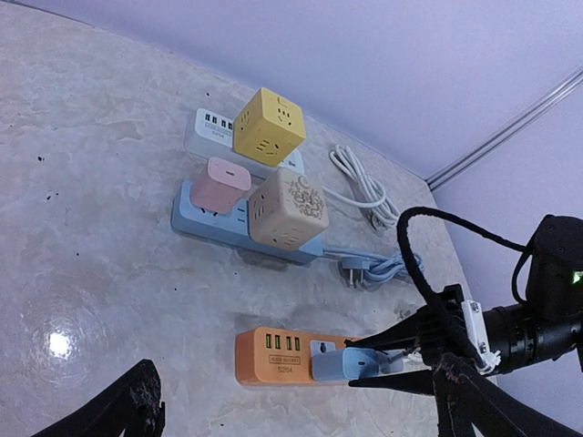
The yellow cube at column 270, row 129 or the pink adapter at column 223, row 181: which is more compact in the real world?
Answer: pink adapter
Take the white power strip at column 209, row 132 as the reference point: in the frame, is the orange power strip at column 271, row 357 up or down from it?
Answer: down
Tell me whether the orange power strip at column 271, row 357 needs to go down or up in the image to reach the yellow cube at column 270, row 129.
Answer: up
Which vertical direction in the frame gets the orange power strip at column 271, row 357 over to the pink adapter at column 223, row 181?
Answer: up
